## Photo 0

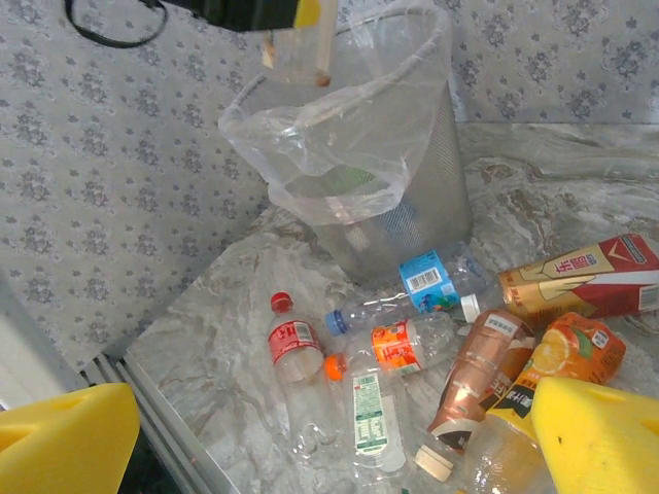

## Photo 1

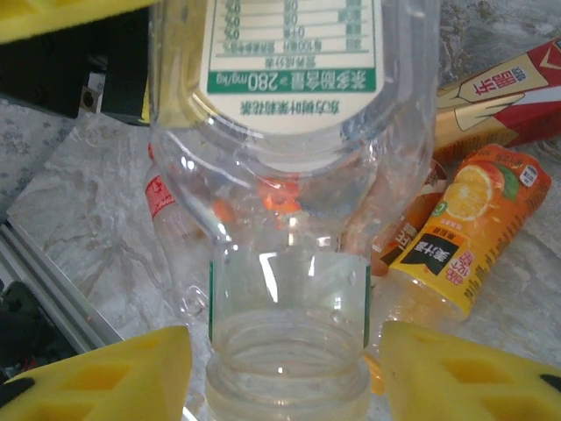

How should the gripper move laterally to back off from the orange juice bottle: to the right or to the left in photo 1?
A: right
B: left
B
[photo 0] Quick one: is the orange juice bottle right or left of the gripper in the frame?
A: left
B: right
B
